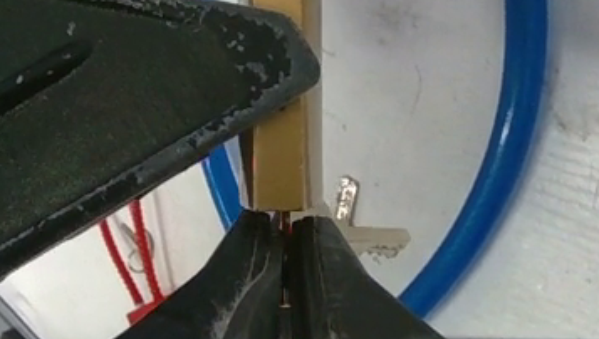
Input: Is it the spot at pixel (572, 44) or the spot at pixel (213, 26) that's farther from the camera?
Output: the spot at pixel (572, 44)
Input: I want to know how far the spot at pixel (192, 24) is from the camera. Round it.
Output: 11 centimeters
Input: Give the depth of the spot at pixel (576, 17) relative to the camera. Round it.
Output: 20 centimeters
